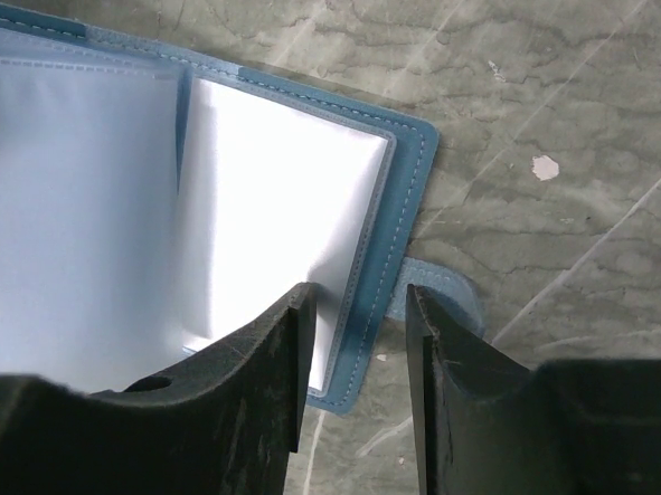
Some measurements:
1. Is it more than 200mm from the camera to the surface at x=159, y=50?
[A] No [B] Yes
A
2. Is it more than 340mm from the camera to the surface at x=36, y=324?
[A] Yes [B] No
B
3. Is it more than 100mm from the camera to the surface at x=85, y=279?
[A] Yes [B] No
A
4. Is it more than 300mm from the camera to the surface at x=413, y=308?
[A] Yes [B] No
B
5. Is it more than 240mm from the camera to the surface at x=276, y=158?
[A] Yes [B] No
B
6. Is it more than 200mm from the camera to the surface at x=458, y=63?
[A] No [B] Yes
A
